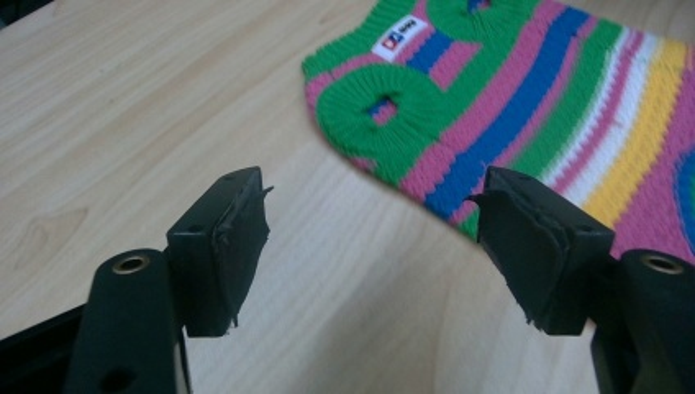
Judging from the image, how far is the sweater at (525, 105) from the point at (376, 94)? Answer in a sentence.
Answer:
My estimate is 7.7 centimeters.
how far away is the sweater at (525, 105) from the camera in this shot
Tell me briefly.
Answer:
Depth: 18.1 centimeters.
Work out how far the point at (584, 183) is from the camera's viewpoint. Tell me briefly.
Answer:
Depth: 16.0 centimeters.
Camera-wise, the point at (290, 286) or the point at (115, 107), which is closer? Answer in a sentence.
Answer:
The point at (290, 286) is in front.
